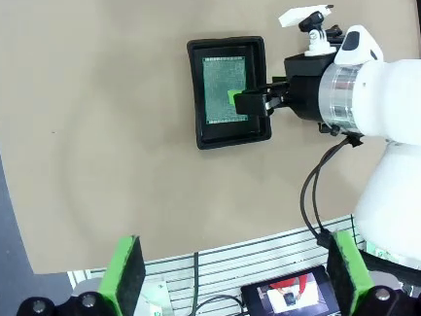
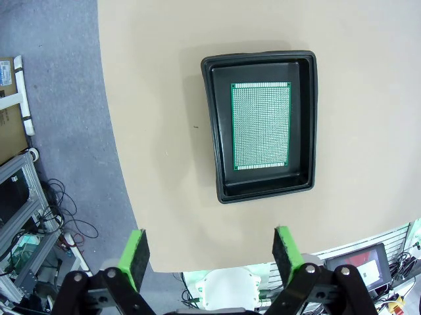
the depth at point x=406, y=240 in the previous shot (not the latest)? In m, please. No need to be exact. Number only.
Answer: 0.32
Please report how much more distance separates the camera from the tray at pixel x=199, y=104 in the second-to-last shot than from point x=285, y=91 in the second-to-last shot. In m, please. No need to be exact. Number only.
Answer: 0.16
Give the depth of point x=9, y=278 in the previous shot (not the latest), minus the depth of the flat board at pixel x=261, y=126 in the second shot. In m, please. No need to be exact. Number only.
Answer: 1.19
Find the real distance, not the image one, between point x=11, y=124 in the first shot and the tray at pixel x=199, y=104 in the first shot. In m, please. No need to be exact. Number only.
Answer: 0.35
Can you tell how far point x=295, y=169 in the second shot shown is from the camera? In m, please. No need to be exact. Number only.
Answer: 0.34
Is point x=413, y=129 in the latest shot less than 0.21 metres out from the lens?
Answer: no
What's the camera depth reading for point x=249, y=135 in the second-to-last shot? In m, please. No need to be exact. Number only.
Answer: 0.64
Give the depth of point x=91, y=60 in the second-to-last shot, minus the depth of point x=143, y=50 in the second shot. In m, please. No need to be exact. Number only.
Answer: 0.31
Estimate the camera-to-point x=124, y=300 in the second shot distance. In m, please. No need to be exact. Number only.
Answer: 0.08
